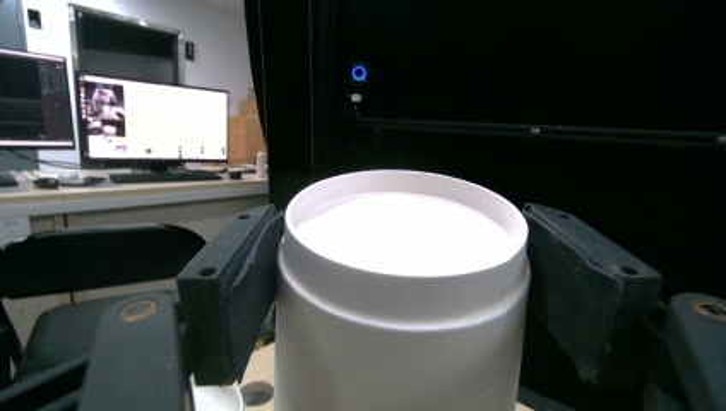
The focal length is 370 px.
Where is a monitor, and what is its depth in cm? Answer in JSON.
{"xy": [36, 113], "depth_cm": 142.6}
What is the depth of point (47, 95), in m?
1.43
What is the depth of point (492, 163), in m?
1.16
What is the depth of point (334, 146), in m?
1.56
